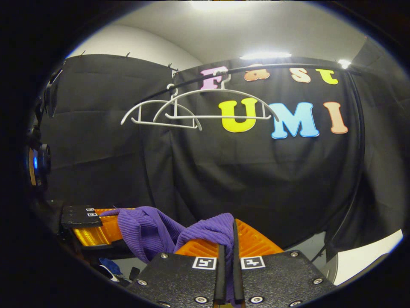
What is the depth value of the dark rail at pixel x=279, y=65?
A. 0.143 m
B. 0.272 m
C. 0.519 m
B

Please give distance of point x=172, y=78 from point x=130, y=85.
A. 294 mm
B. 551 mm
B

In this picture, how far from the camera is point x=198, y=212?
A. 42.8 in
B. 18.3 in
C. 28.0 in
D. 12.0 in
A

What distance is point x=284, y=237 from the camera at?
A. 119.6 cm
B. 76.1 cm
B

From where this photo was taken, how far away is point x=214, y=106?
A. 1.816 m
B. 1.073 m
B

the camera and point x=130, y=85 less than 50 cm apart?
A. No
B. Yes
A

